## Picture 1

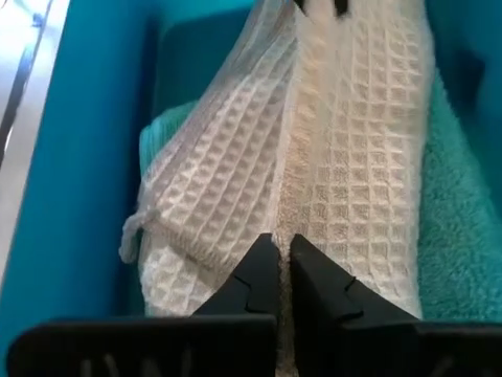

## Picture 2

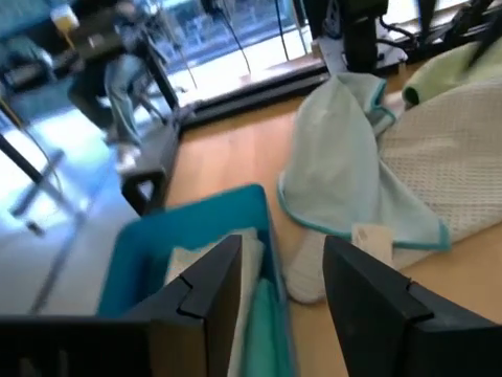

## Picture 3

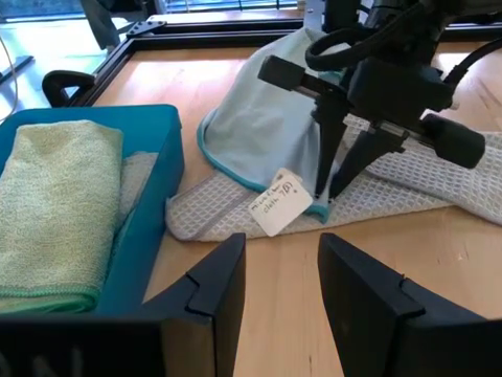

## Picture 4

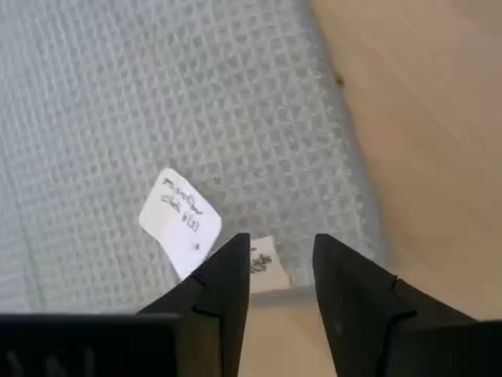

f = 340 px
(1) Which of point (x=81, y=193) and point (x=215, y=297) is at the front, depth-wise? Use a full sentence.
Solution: Between point (x=81, y=193) and point (x=215, y=297), the one closer to the camera is point (x=215, y=297).
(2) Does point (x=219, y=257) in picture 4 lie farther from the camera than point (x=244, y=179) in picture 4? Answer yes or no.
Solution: no
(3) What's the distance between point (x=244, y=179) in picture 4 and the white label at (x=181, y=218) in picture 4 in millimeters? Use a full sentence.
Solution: The real-world distance between point (x=244, y=179) in picture 4 and the white label at (x=181, y=218) in picture 4 is approximately 37 millimeters.
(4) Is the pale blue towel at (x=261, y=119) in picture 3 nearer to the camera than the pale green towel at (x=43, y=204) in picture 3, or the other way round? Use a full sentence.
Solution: From the camera's viewpoint, the closer of the pale green towel at (x=43, y=204) in picture 3 and the pale blue towel at (x=261, y=119) in picture 3 is the pale green towel.
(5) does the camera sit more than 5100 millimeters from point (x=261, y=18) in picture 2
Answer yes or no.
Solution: no
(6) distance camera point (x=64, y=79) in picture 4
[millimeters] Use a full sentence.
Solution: Point (x=64, y=79) in picture 4 appears at a camera distance of 183 millimeters.
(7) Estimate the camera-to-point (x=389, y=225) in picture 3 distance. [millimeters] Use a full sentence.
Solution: In camera coordinates, point (x=389, y=225) in picture 3 has a depth of 300 millimeters.
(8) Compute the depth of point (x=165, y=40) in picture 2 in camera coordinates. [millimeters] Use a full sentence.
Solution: Seen from the camera, point (x=165, y=40) in picture 2 lies at a depth of 2142 millimeters.
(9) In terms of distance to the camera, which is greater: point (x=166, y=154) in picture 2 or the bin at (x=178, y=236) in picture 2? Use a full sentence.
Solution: Out of point (x=166, y=154) in picture 2 and the bin at (x=178, y=236) in picture 2, the one further from the camera is point (x=166, y=154) in picture 2.
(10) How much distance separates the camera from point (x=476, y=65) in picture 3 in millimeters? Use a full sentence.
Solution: In camera coordinates, point (x=476, y=65) in picture 3 has a depth of 472 millimeters.
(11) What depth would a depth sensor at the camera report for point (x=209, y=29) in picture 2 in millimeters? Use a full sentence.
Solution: The distance from the camera to point (x=209, y=29) in picture 2 is 3016 millimeters.
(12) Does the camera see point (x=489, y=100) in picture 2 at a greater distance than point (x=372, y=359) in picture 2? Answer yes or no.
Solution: yes
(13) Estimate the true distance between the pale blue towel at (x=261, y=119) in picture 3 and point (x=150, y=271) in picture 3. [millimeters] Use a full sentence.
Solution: In the real scene, the pale blue towel at (x=261, y=119) in picture 3 and point (x=150, y=271) in picture 3 are separated by 216 millimeters, point to point.
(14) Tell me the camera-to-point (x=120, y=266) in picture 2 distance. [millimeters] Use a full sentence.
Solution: Point (x=120, y=266) in picture 2 sits 390 millimeters from the camera.
